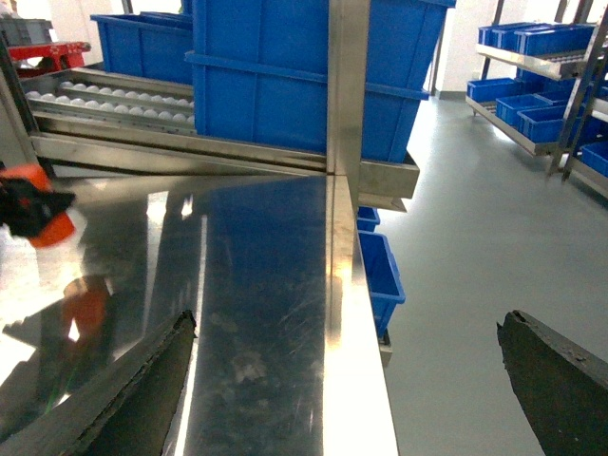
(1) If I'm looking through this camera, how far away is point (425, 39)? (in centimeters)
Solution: 68.7 cm, roughly.
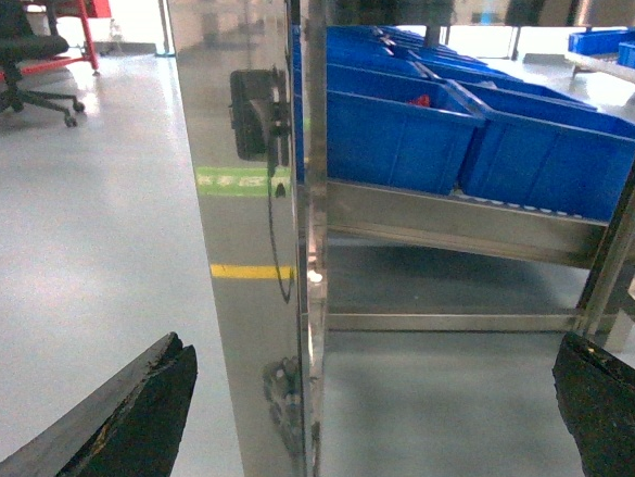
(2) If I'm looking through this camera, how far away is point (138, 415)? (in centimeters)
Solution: 7.6 cm, roughly.
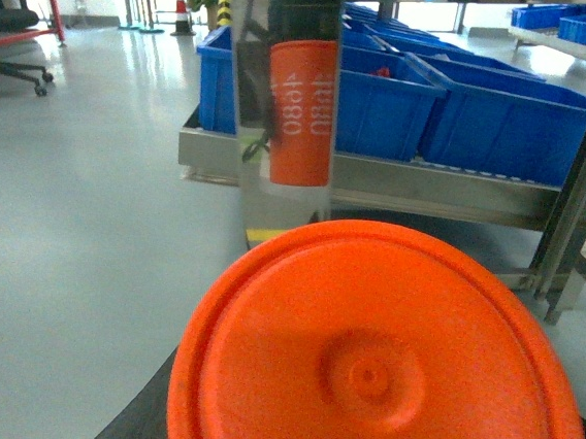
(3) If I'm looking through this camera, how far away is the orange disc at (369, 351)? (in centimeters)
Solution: 7.2 cm, roughly.
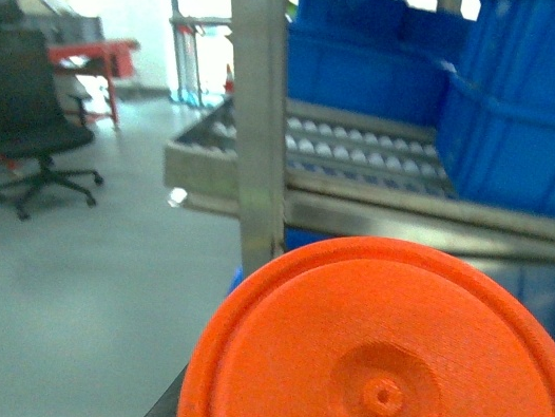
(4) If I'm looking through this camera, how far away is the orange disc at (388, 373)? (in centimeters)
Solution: 6.6 cm, roughly.
